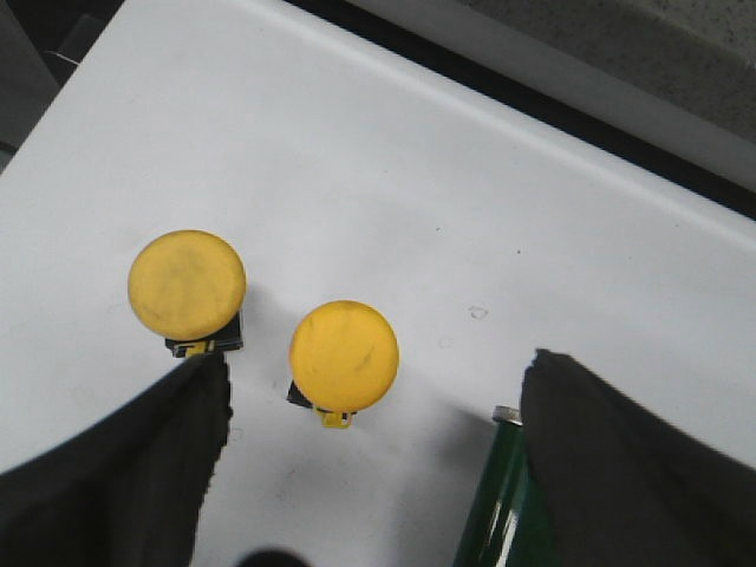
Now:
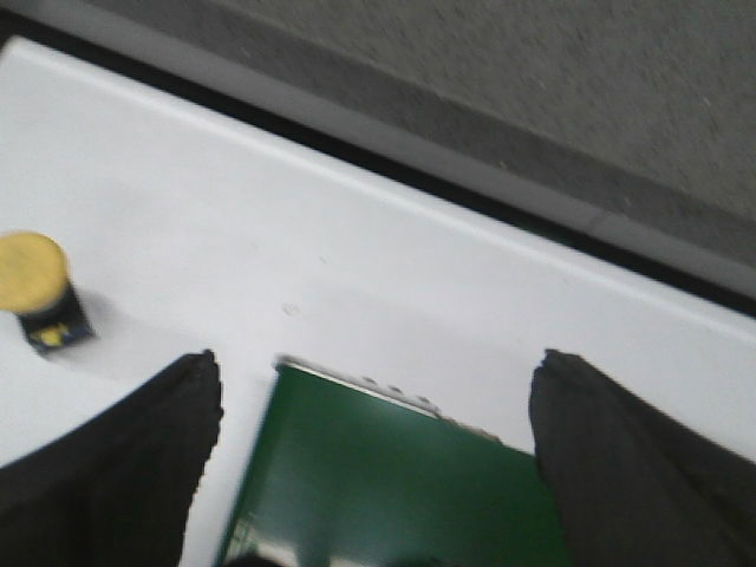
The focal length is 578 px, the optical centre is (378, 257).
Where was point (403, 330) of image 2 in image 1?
[616, 347]
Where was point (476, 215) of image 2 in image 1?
[706, 197]
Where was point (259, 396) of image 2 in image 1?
[446, 424]
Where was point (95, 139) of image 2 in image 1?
[244, 80]
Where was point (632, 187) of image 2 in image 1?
out of view
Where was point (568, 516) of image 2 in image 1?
on the gripper
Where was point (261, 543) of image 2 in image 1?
out of view
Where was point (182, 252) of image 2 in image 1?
[351, 232]
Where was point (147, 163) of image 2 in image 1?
[306, 114]
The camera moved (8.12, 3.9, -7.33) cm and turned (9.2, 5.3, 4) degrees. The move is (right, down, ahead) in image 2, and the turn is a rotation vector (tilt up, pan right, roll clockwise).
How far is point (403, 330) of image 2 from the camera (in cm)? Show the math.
In image 1: (616, 347)
Lens distortion: small
With the camera's turn undone = (616, 347) rotated by (-9.2, -5.3, -4) degrees = (572, 425)
Disparity in x = 572 - 403 = 169 px
Pixels from centre = 572 - 378 = 194 px
Depth = (focal length · move right - pixels from centre · move ahead) / disparity = (578 · 8.12 - 194 · (-7.33)) / 169 = (4693.36 - (-1422.02)) / 169 = 6115.38 / 169 = 36.2 cm
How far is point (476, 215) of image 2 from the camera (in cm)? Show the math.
In image 1: (706, 197)
Lens distortion: small
With the camera's turn undone = (706, 197) rotated by (-9.2, -5.3, -4) degrees = (635, 271)
Disparity in x = 635 - 476 = 159 px
Pixels from centre = 635 - 378 = 257 px
Depth = (focal length · move right - pixels from centre · move ahead) / disparity = (578 · 8.12 - 257 · (-7.33)) / 159 = (4693.36 - (-1883.81)) / 159 = 6577.17 / 159 = 41.4 cm
